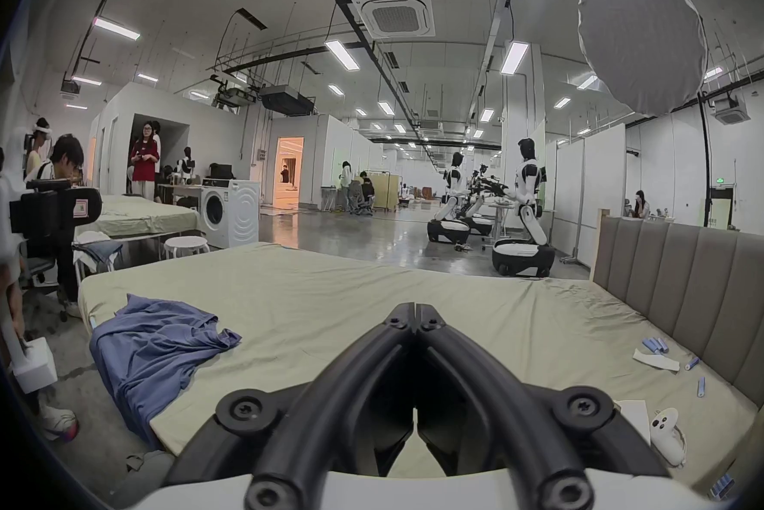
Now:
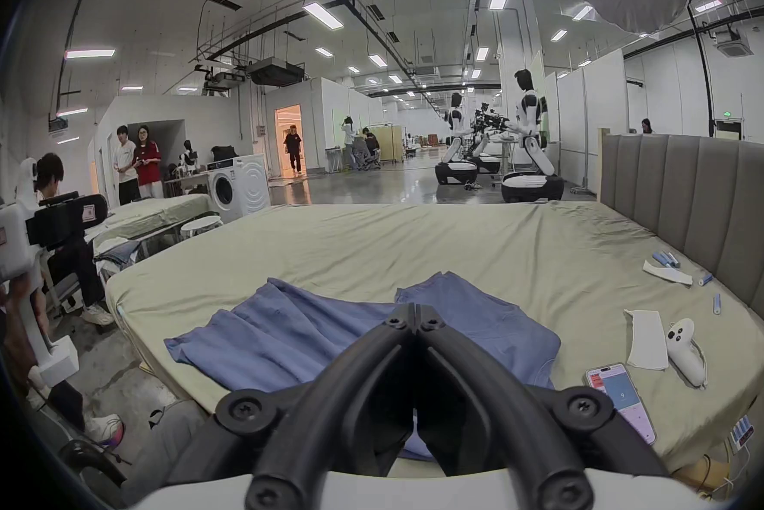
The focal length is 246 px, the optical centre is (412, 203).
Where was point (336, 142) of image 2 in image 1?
[333, 182]
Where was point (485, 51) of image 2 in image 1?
[490, 112]
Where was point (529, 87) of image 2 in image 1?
[531, 156]
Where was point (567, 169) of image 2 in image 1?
[558, 237]
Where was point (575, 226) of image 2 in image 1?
[569, 308]
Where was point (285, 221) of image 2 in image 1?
[275, 265]
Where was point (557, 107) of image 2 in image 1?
[555, 175]
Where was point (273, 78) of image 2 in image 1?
[283, 106]
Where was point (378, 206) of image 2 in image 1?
[372, 265]
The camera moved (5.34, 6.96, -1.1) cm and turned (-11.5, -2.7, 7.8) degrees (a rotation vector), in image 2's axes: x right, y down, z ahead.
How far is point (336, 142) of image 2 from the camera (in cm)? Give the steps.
In image 1: (333, 182)
Lens distortion: small
Without the rotation = (333, 182) rotated by (11.5, 2.7, -7.8) degrees = (338, 142)
Parallax in x = 338 - 336 = 2 px, too small to triangulate
Estimated depth ≈ 763.1 cm
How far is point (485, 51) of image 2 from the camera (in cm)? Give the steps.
In image 1: (490, 112)
Lens distortion: too large to triangulate
Estimated depth ≈ 632.2 cm
